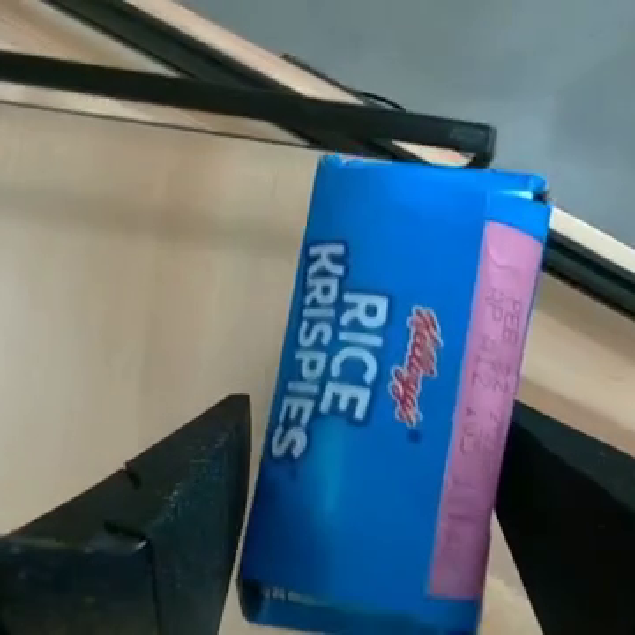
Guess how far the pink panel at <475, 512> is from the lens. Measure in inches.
3.1

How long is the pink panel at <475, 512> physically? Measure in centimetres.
5.2

